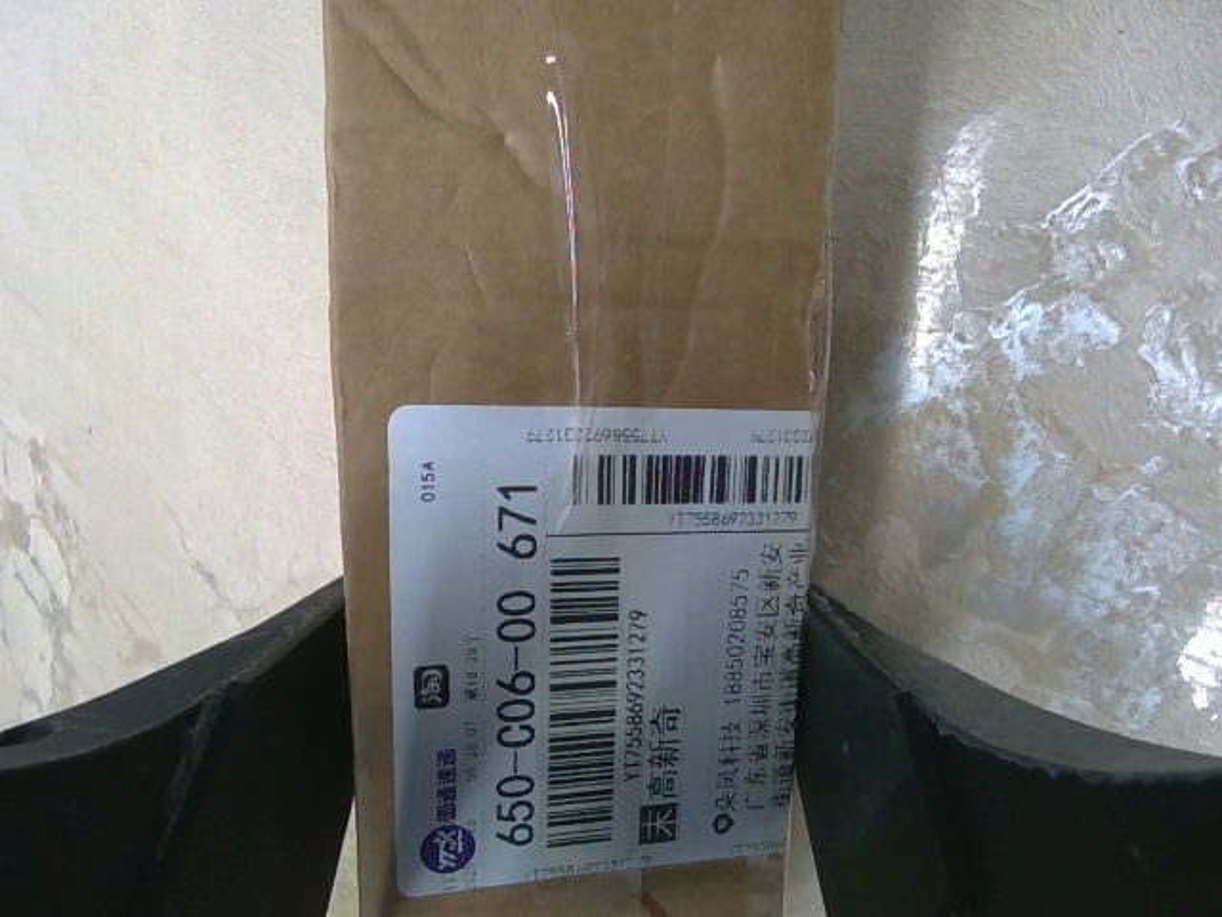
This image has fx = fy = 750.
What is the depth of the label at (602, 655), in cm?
11.9
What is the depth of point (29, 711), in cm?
38.1
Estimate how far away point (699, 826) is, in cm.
12.1
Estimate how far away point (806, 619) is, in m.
0.118
